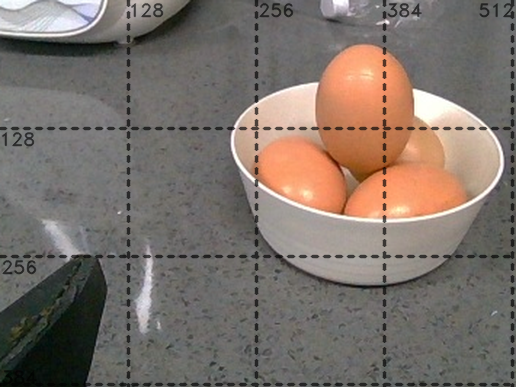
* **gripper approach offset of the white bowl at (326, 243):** 9.9 cm
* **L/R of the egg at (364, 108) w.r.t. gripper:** Right
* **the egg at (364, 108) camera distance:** 23.3 cm
